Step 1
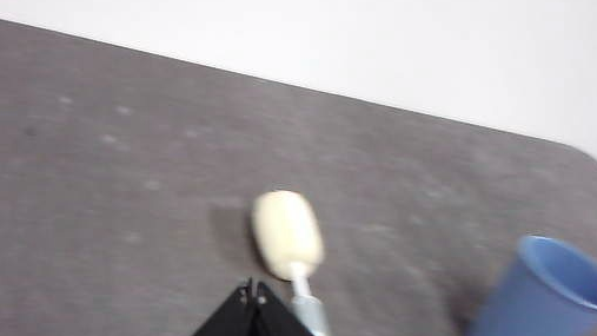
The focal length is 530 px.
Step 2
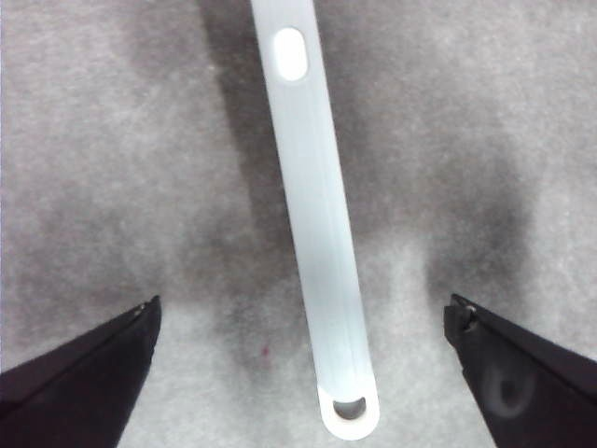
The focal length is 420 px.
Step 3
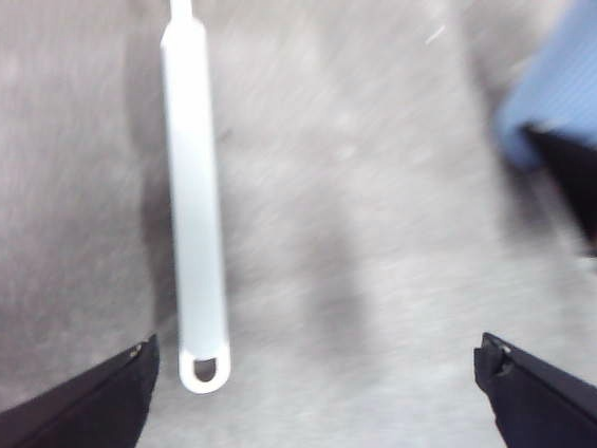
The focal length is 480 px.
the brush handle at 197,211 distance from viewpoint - 21.2 centimeters
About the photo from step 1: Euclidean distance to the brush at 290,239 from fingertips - 31.5 centimeters
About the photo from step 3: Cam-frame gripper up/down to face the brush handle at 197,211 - up
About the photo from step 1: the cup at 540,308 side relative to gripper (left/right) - right
